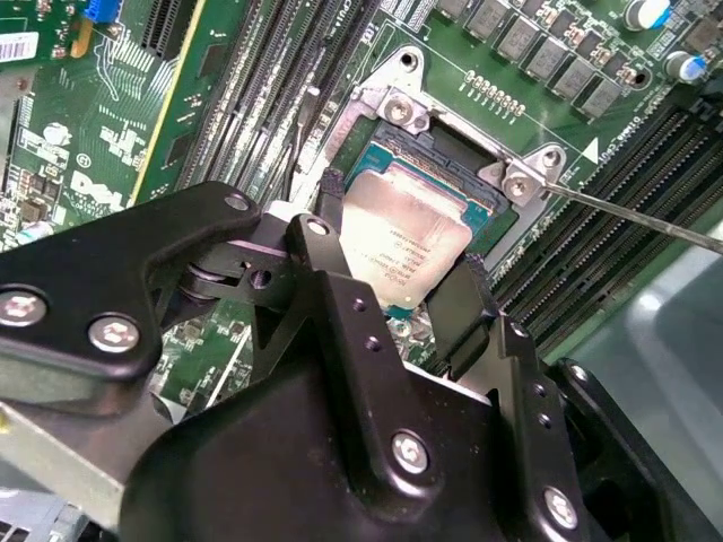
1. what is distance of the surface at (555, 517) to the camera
Approx. 6 cm
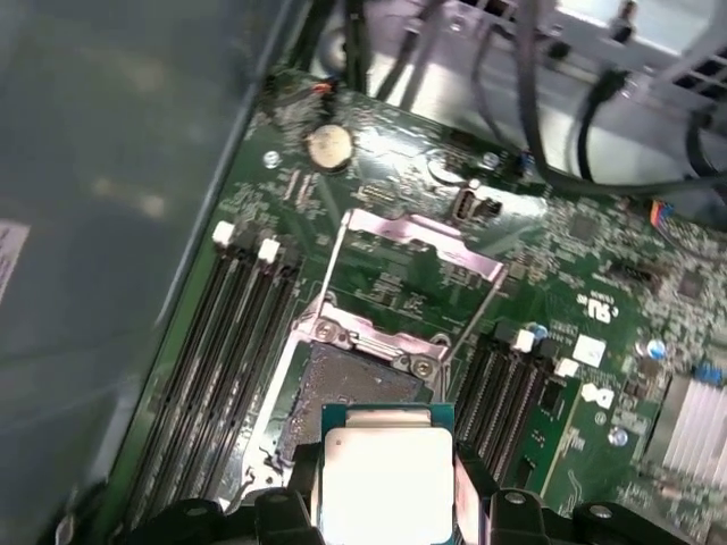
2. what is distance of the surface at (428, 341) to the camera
Approx. 21 cm
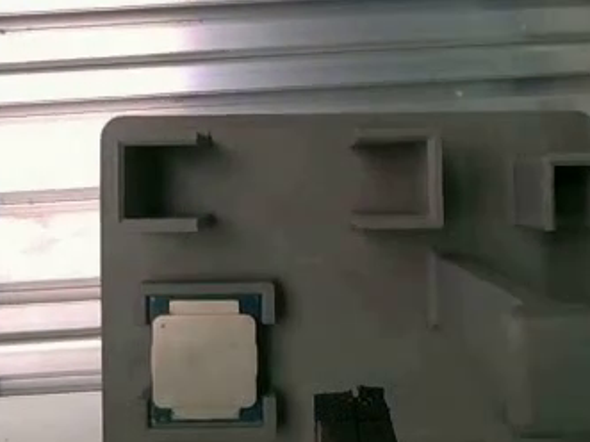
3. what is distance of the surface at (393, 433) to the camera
Approx. 14 cm
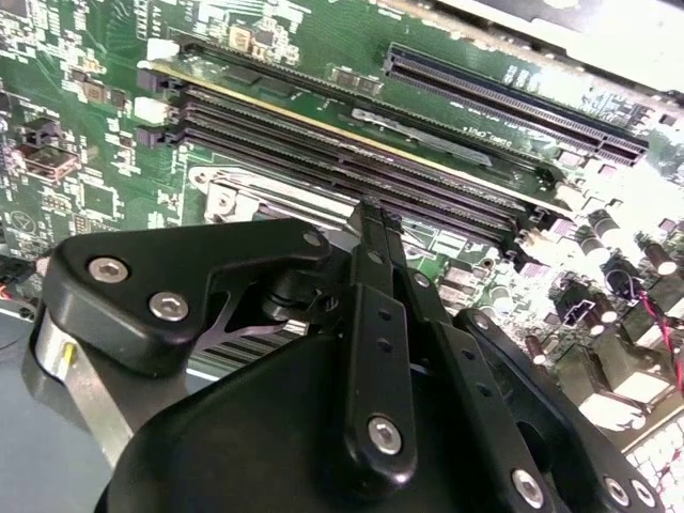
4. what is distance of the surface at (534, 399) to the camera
Approx. 10 cm
